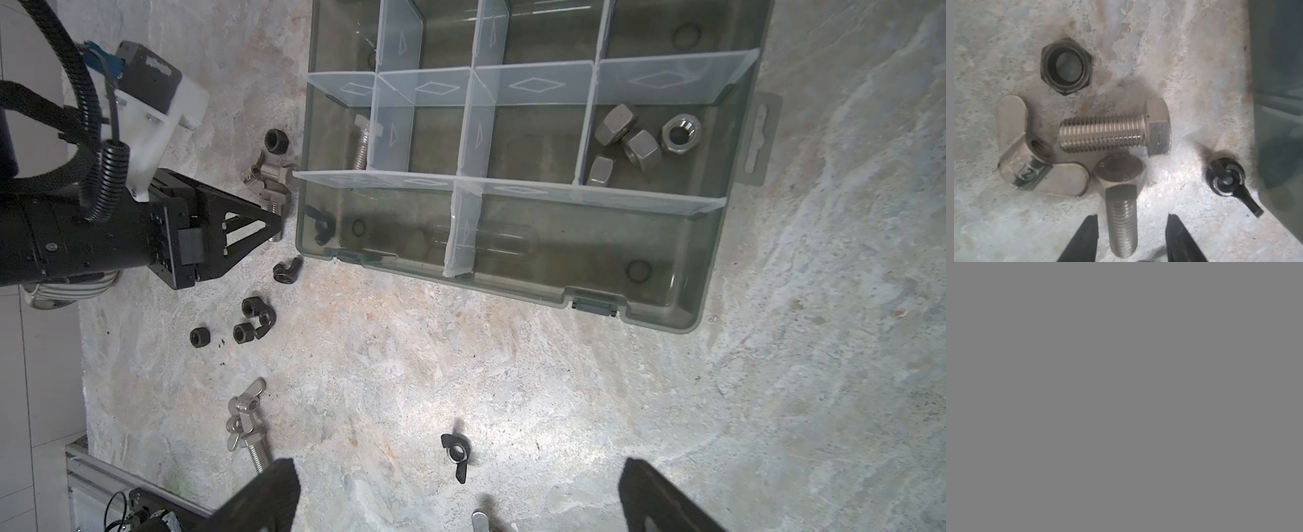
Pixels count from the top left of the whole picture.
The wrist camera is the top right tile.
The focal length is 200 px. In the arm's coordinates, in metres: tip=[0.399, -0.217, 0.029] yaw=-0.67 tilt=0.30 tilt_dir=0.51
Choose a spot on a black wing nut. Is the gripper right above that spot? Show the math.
Black wing nut: pixel (1228, 180)
Where the gripper would land: (1131, 225)
Gap right in the picture ≈ 0.056 m
Gap up in the picture ≈ 0.011 m
Picture right, in the arm's axes = (cos(yaw), sin(yaw)) = (cos(-0.67), sin(-0.67)) = (0.784, -0.621)
Picture up, in the arm's axes = (-sin(yaw), cos(yaw)) = (0.621, 0.784)
Move = gap right × picture right + gap up × picture up = 0.056 × (0.784, -0.621) + 0.011 × (0.621, 0.784) = (0.051, -0.026) m
New position = tip + move = (0.399, -0.217) + (0.051, -0.026) = (0.450, -0.243) m
Length of the move = √(0.051² + (-0.026)²) = 0.057 m
Lined up (within 0.02 m)? 0.057 ≥ 0.02, so no
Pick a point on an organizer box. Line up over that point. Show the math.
Organizer box: pixel (1295, 76)
Where the gripper would land: (1131, 225)
Gap right in the picture ≈ 0.062 m
Gap up in the picture ≈ 0.066 m
Picture right, in the arm's axes = (cos(yaw), sin(yaw)) = (cos(-0.67), sin(-0.67)) = (0.784, -0.621)
Picture up, in the arm's axes = (-sin(yaw), cos(yaw)) = (0.621, 0.784)
Move = gap right × picture right + gap up × picture up = 0.062 × (0.784, -0.621) + 0.066 × (0.621, 0.784) = (0.090, 0.013) m
New position = tip + move = (0.399, -0.217) + (0.090, 0.013) = (0.489, -0.204) m
Length of the move = √(0.090² + 0.013²) = 0.091 m
Already lined up (within 0.02 m)? 0.091 ≥ 0.02, so no
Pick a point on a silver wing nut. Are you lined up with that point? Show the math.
Silver wing nut: pixel (1033, 159)
Where the gripper would land: (1131, 225)
Gap right in the picture ≈ -0.042 m
Gap up in the picture ≈ 0.033 m
Picture right, in the arm's axes = (cos(yaw), sin(yaw)) = (cos(-0.67), sin(-0.67)) = (0.784, -0.621)
Picture up, in the arm's axes = (-sin(yaw), cos(yaw)) = (0.621, 0.784)
Move = gap right × picture right + gap up × picture up = -0.042 × (0.784, -0.621) + 0.033 × (0.621, 0.784) = (-0.012, 0.052) m
New position = tip + move = (0.399, -0.217) + (-0.012, 0.052) = (0.387, -0.165) m
Length of the move = √((-0.012)² + 0.052²) = 0.053 m
Lined up (within 0.02 m)? 0.053 ≥ 0.02, so no
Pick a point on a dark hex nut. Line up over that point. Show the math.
Dark hex nut: pixel (1066, 66)
Where the gripper would land: (1131, 225)
Gap right in the picture ≈ -0.028 m
Gap up in the picture ≈ 0.069 m
Picture right, in the arm's axes = (cos(yaw), sin(yaw)) = (cos(-0.67), sin(-0.67)) = (0.784, -0.621)
Picture up, in the arm's axes = (-sin(yaw), cos(yaw)) = (0.621, 0.784)
Move = gap right × picture right + gap up × picture up = -0.028 × (0.784, -0.621) + 0.069 × (0.621, 0.784) = (0.021, 0.071) m
New position = tip + move = (0.399, -0.217) + (0.021, 0.071) = (0.420, -0.146) m
Length of the move = √(0.021² + 0.071²) = 0.074 m
Already lined up (within 0.02 m)? 0.074 ≥ 0.02, so no
